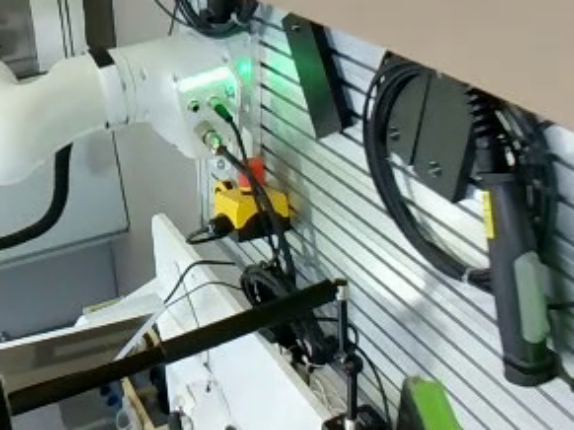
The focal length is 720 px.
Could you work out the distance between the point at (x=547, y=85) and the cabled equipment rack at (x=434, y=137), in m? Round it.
About 0.29m.

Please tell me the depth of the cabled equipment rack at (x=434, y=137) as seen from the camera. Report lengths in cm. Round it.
About 64cm.

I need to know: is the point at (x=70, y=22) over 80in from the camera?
Yes.

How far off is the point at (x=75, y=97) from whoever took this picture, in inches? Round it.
About 35in.

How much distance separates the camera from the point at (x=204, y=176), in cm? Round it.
About 118cm.

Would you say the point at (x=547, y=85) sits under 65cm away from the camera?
Yes.

